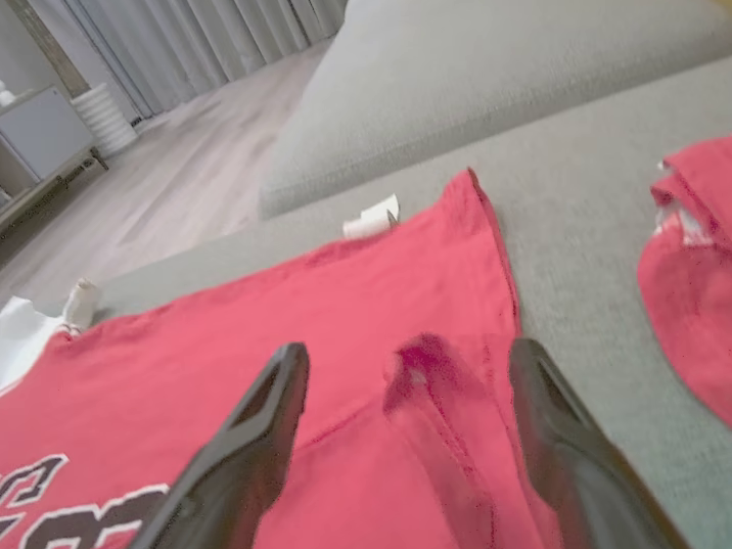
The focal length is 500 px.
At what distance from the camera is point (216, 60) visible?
3.577 meters

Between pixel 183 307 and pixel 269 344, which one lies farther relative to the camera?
pixel 183 307

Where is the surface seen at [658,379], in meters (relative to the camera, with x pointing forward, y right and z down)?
(0.148, 0.091, 0.032)

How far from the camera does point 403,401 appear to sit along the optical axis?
0.158 m

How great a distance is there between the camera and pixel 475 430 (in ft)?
0.478

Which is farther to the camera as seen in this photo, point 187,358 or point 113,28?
point 113,28

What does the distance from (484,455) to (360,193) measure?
0.259m

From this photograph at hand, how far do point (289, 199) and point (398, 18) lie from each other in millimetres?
466

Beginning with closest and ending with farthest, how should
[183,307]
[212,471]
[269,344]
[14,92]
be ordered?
[212,471] → [269,344] → [183,307] → [14,92]

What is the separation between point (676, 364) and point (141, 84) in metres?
4.142

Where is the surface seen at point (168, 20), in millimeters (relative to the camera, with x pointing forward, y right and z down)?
(3471, -1275, -1637)

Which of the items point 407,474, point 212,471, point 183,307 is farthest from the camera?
point 183,307

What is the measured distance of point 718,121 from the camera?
0.251 meters

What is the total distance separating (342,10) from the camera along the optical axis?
3345 mm

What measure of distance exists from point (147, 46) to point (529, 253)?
397.1 cm

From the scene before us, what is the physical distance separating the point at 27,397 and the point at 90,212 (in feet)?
7.626

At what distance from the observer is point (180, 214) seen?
1.780 meters

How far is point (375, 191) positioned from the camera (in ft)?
1.186

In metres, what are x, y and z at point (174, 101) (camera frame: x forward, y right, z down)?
(3.756, -1.345, -1.213)

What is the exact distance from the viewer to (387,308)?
222 mm

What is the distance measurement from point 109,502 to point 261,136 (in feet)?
6.873

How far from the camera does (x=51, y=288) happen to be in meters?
1.742
